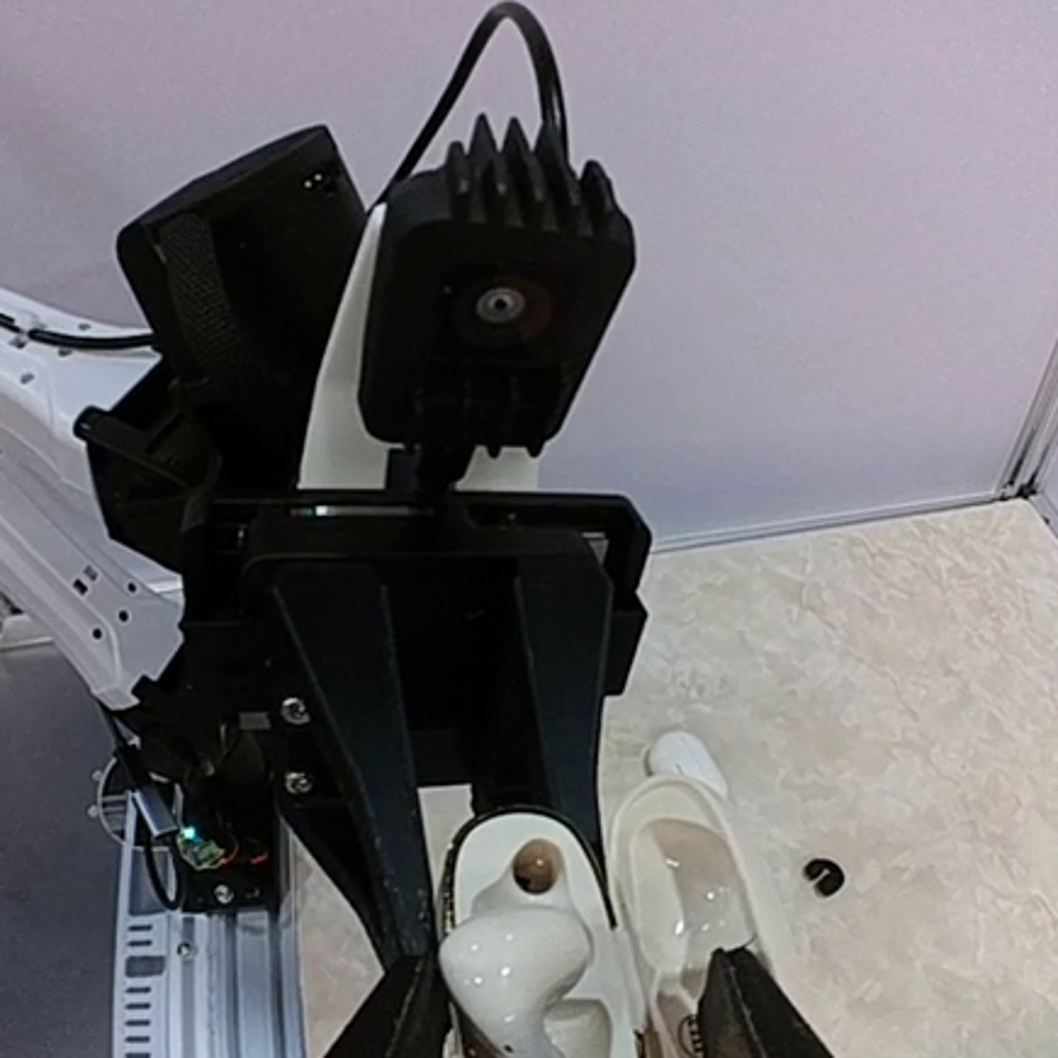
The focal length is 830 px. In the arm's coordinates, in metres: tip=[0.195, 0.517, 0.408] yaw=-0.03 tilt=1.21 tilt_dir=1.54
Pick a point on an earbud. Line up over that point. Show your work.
Earbud: at (519, 957)
Where the gripper would land: (572, 991)
Error right in the image ≈ -0.006 m
Error up in the image ≈ 0.002 m
Image right, in the arm's axes = (cos(yaw), sin(yaw)) = (cos(-0.03), sin(-0.03)) = (1.000, -0.030)
Image up, in the arm's axes = (-sin(yaw), cos(yaw)) = (0.030, 1.000)
Move = error right × image right + error up × image up = -0.006 × (1.000, -0.030) + 0.002 × (0.030, 1.000) = (-0.006, 0.002) m
Target = tip + move = (0.195, 0.517) + (-0.006, 0.002) = (0.189, 0.519) m
Distance to move = √((-0.006)² + 0.002²) = 0.006 m
Already lined up (within 0.02 m)? 0.006 < 0.02, so yes
